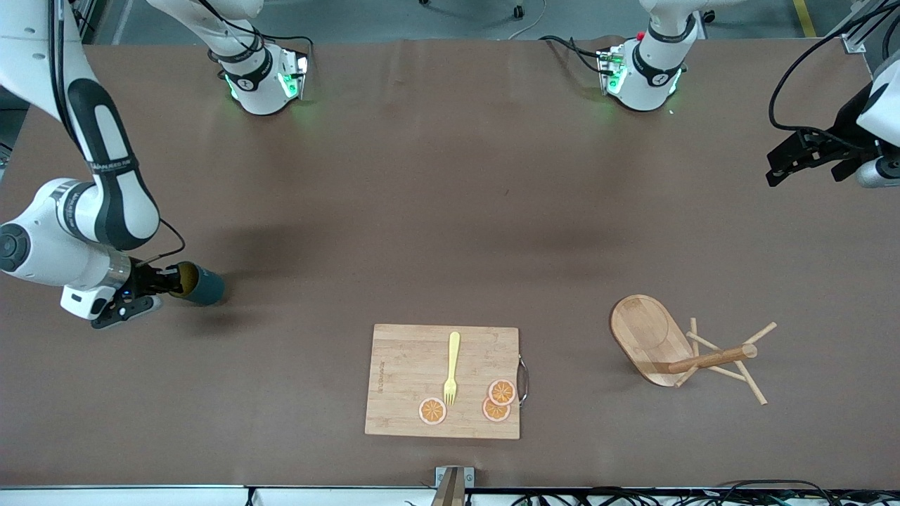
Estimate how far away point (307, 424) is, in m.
1.007
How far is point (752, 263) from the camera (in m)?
1.117
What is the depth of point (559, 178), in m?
1.207
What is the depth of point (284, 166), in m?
1.235
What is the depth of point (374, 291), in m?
1.109
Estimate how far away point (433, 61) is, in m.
1.337
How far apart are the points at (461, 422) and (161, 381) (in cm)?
67.9
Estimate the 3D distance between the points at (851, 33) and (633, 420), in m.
1.311
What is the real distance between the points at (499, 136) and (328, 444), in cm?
86.6
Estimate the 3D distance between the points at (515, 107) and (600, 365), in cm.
71.6
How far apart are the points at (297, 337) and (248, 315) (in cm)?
13.2
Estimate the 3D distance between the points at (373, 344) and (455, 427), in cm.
25.7
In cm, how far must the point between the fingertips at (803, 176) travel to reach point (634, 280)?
49.1
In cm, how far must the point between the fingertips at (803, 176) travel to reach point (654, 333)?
49.4
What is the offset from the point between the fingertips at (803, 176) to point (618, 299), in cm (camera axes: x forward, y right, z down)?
43.4, -10.1, 21.6
